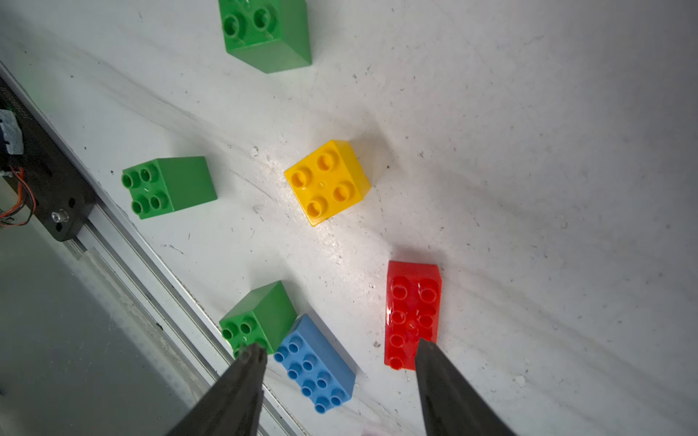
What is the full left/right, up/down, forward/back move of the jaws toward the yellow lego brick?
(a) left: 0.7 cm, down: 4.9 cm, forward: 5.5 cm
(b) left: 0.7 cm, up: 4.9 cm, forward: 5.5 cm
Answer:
b
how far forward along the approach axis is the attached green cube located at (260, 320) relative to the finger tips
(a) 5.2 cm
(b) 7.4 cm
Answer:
a
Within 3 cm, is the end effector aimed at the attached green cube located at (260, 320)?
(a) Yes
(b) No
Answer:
b
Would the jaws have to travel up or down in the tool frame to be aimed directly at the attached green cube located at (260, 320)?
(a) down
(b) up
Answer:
a
